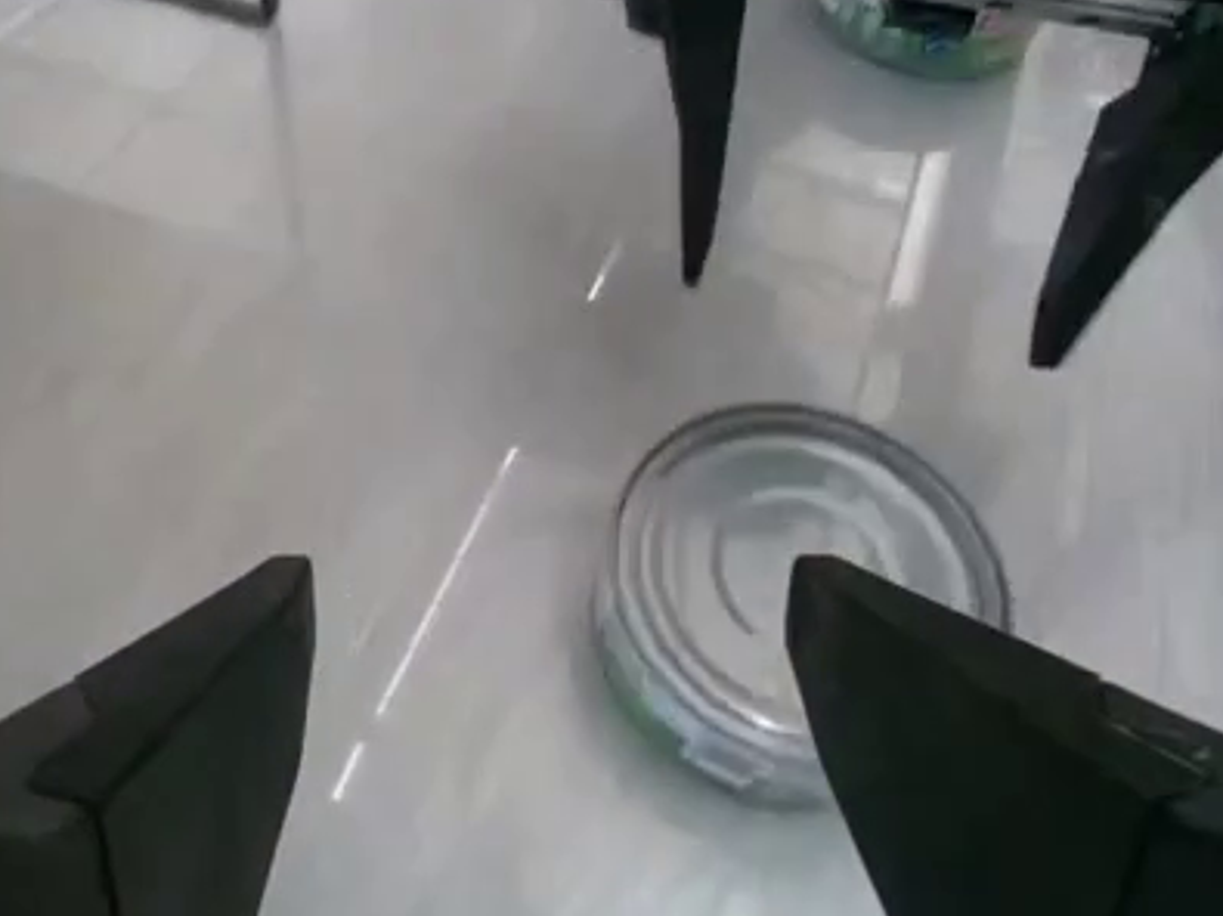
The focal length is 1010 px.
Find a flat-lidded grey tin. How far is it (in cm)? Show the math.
Location: (775, 484)
Opposite edges: (636, 717), (915, 458)
Span in the image = sqrt((915 - 636)**2 + (717 - 458)**2) = 381 px
Physical span ~ 8.7 cm
Depth = focal length * physical span / span in the image = 1010 * 8.7 / 381 = 23.1 cm
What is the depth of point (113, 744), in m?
0.065
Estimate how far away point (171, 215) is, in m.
0.312
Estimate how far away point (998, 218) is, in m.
0.328
